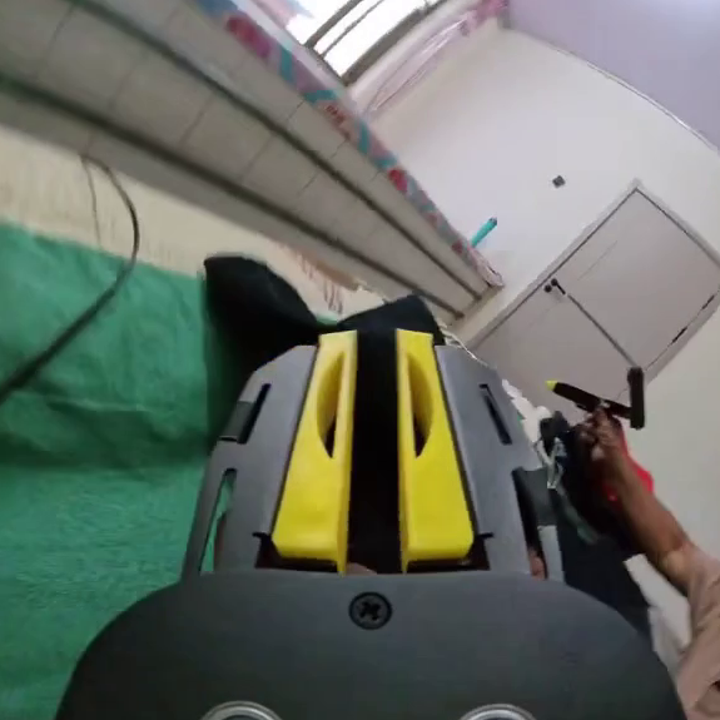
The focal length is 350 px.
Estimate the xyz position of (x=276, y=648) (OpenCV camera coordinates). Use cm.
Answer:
(-1.3, 4.4, 4.3)

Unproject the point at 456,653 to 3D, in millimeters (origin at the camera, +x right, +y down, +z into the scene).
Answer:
(14, 44, 41)

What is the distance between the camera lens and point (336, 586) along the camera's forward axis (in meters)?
0.051

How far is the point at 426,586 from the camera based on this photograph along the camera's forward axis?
0.050 m

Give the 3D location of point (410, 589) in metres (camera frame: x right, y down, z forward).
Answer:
(0.008, 0.037, 0.050)

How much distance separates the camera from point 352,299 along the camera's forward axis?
834mm

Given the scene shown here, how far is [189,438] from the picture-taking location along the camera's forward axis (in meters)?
0.273

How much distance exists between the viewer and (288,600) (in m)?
0.049

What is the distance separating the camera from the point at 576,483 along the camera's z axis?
716 mm

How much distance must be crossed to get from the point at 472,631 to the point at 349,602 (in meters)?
0.020

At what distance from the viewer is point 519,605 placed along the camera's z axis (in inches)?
1.79

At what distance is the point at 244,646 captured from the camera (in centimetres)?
4.3

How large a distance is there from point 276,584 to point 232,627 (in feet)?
0.035

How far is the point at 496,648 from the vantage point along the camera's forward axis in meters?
0.041
